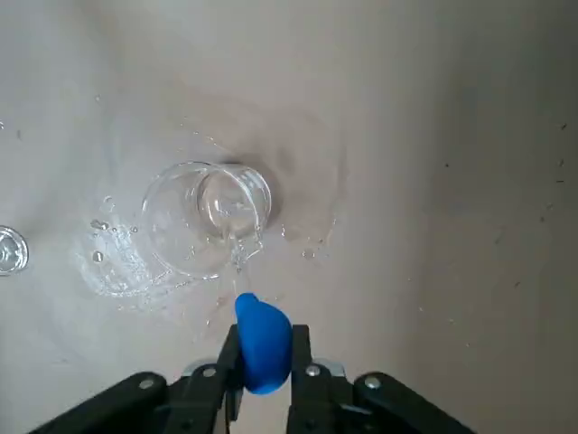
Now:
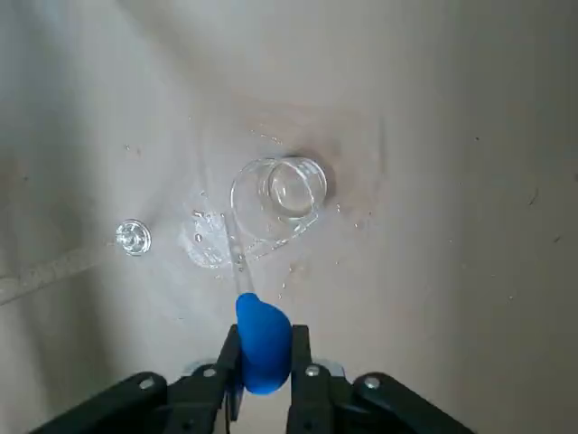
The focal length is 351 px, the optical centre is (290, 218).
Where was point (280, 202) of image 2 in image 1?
[211, 219]
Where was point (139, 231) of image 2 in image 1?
[11, 243]
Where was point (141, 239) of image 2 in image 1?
[13, 253]
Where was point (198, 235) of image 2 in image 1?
[98, 253]
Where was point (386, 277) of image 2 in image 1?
[333, 317]
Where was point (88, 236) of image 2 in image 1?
out of view
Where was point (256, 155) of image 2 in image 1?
[184, 156]
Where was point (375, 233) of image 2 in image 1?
[325, 265]
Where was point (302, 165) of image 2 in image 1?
[244, 175]
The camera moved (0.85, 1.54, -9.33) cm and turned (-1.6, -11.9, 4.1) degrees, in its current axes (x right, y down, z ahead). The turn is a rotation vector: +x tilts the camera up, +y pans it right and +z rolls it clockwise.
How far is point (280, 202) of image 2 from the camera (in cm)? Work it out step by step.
Same point in image 1: (211, 219)
Lens distortion: small
With the camera's turn undone = (211, 219) rotated by (1.6, 11.9, -4.1) degrees = (285, 212)
Shift in y = 212 - 202 = 10 px
Pixels from centre = 212 - 218 = -6 px
Depth = (focal length × move down - pixels from centre × move ahead) / shift = (351 × 1.54 - (-6) × (-9.33)) / 10 = (540.54 - 55.98) / 10 = 484.56 / 10 = 48.5 cm
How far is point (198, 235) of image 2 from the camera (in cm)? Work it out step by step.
Same point in image 1: (98, 253)
Lens distortion: small
With the camera's turn undone = (98, 253) rotated by (1.6, 11.9, -4.1) degrees = (187, 251)
Shift in y = 251 - 235 = 16 px
Pixels from centre = 251 - 218 = 33 px
Depth = (focal length × move down - pixels from centre × move ahead) / shift = (351 × 1.54 - 33 × (-9.33)) / 16 = (540.54 - (-307.89)) / 16 = 848.43 / 16 = 53.0 cm
